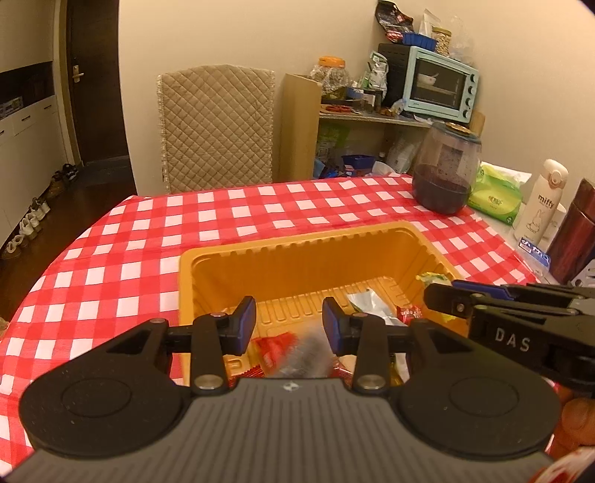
Guess how far the checkered tablecloth at (112, 268) is from the lens. Measure in cm.
=> 30.7
depth of the silvery sachet at (368, 303)
Measure in cm.
=> 26.7
Which is nearer to us in this shot, the red wrapper at (273, 346) or the surface at (275, 42)?
=> red wrapper at (273, 346)
